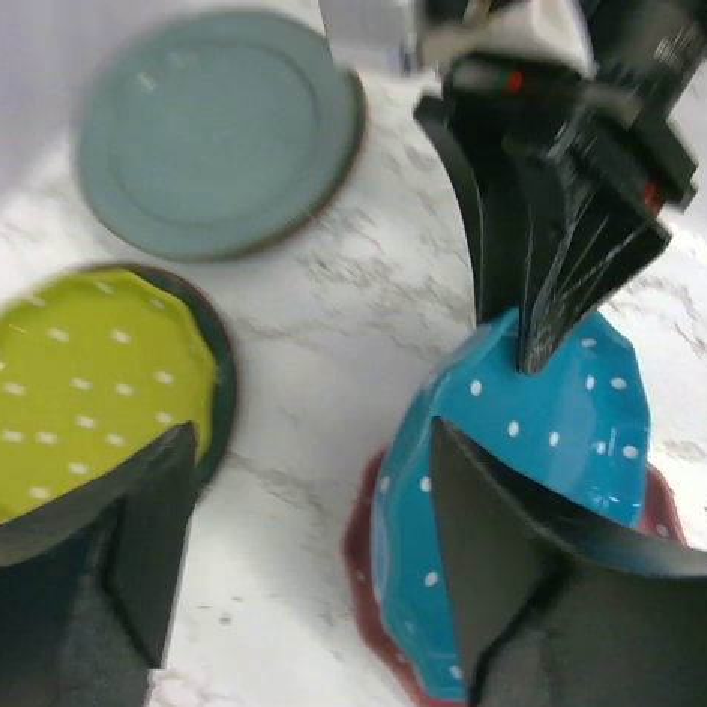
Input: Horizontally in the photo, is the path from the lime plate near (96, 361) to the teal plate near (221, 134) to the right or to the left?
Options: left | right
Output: right
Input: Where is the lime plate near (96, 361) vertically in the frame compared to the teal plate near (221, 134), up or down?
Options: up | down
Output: down
